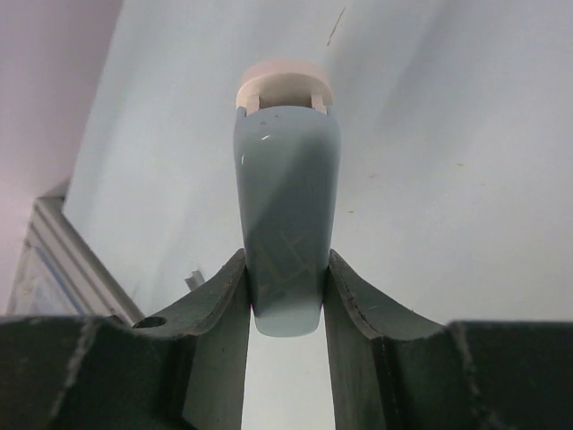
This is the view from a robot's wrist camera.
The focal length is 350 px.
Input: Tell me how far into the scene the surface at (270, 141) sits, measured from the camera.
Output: Approx. 4 inches
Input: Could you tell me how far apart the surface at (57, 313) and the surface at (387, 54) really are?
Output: Approx. 19 inches
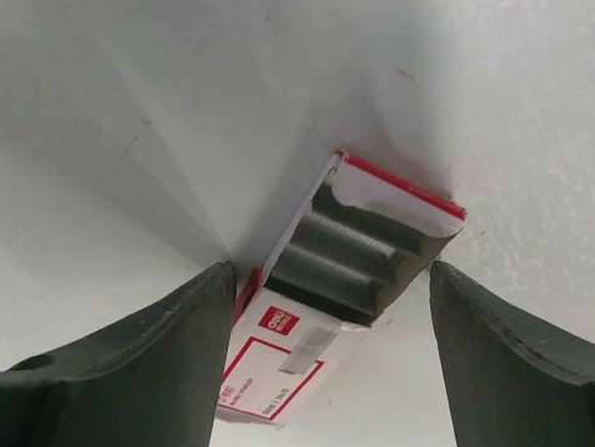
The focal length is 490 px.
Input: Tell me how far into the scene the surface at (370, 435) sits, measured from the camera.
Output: Approx. 8 inches
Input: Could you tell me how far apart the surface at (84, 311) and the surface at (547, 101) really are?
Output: Approx. 6 inches
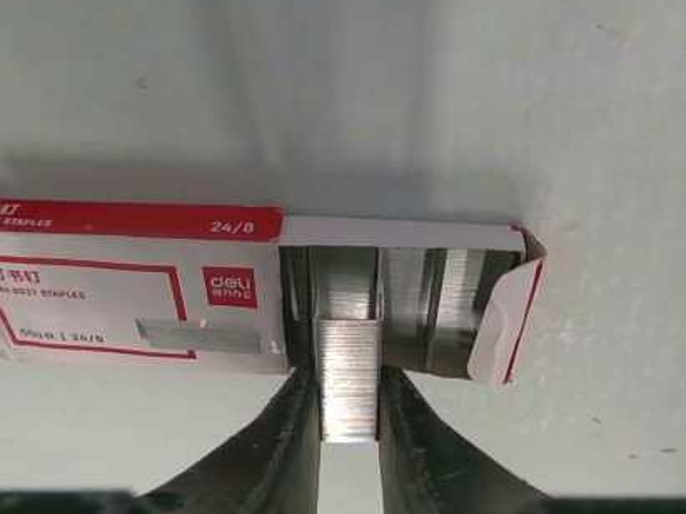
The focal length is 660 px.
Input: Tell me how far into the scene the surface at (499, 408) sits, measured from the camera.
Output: Approx. 6 inches
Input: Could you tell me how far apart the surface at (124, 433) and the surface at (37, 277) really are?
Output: Approx. 3 inches
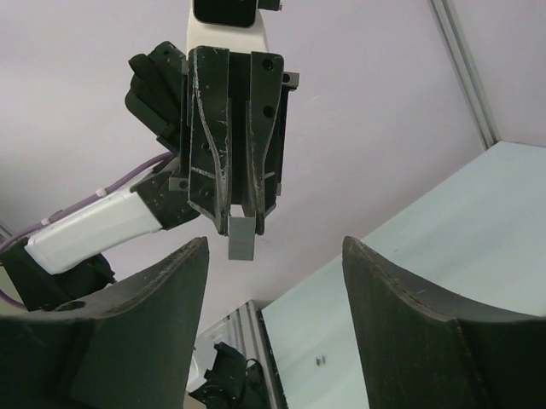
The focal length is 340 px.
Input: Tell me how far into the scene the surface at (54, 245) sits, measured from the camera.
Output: Approx. 15 inches
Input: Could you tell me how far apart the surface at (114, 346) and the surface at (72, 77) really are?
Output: Approx. 27 inches
